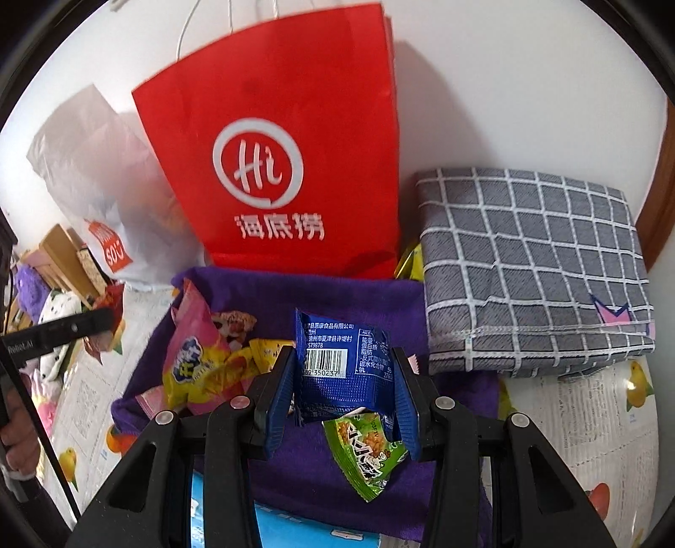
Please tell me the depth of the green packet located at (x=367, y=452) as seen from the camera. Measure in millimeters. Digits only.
143

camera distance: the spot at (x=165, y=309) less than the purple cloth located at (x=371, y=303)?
no

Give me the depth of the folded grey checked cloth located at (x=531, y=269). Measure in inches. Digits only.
8.0

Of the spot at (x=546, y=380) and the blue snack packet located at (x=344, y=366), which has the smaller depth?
blue snack packet located at (x=344, y=366)

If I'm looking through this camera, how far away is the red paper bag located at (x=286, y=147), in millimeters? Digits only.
171

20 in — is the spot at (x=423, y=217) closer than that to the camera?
yes

